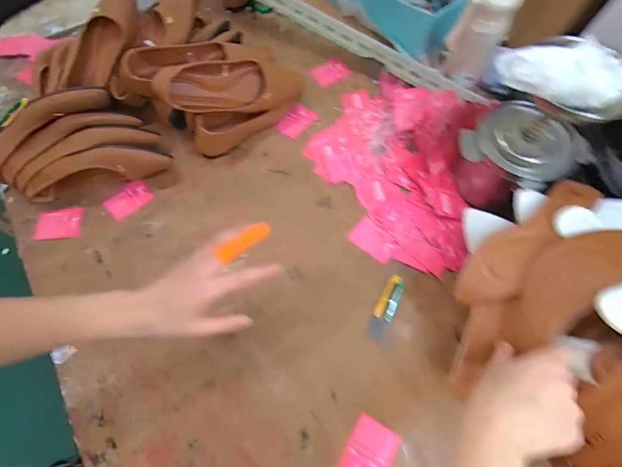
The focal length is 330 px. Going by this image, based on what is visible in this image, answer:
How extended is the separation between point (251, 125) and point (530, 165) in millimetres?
448

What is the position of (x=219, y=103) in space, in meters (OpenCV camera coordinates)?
(-0.157, -0.224, 0.572)

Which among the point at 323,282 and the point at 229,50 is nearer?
the point at 323,282

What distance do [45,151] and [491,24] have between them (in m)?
0.75

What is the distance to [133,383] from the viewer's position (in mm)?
455

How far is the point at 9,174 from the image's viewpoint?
0.53 meters

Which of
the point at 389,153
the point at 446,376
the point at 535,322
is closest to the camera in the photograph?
the point at 535,322

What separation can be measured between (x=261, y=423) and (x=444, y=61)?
0.67m

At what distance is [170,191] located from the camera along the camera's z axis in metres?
0.60

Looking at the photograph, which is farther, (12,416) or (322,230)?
(12,416)

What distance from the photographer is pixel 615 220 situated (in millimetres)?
419

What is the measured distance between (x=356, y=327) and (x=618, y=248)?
1.054 ft

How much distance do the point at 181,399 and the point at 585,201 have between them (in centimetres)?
59.0

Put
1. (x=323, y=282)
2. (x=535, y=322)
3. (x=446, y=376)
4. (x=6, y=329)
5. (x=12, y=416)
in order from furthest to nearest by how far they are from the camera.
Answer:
(x=12, y=416)
(x=323, y=282)
(x=446, y=376)
(x=535, y=322)
(x=6, y=329)

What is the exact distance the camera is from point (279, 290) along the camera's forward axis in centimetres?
50.0

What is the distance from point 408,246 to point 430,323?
0.12 metres

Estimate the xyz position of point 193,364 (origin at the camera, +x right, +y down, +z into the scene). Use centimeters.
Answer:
(-16.5, 18.6, 46.9)

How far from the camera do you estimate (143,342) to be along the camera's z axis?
0.49m

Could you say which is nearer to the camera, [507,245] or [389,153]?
[507,245]

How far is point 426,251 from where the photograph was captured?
0.52 meters

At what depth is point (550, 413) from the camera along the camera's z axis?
0.934 feet

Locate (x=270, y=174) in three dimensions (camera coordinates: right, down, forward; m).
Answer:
(-0.074, -0.106, 0.603)

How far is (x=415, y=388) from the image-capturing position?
1.455ft
